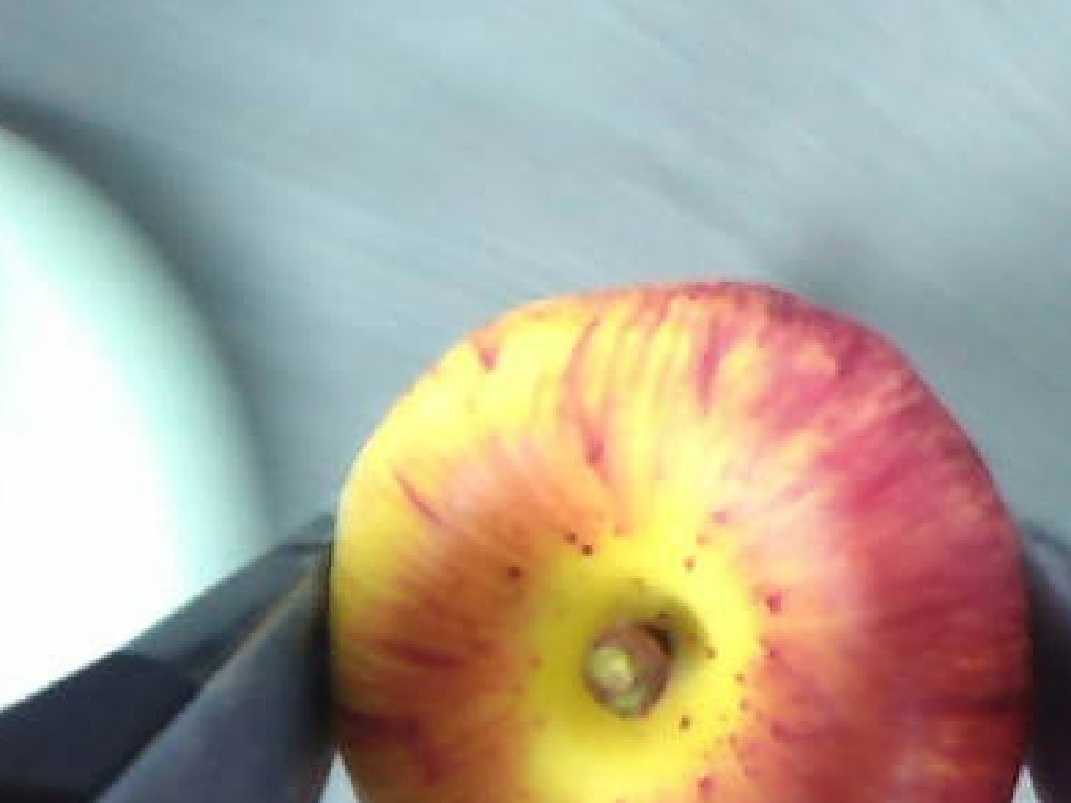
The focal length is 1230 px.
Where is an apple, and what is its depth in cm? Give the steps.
Position in the image: (680, 576)
Opposite edges: (332, 622), (1025, 622)
Size in the image = 1025 − 332 = 693 px
Physical size ≈ 6.0 cm
Depth = focal length × physical size ÷ size in the image = 1230 × 6.0 ÷ 693 = 10.6 cm
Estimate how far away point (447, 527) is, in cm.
10.5
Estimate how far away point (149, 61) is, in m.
0.248
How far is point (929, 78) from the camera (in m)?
0.231
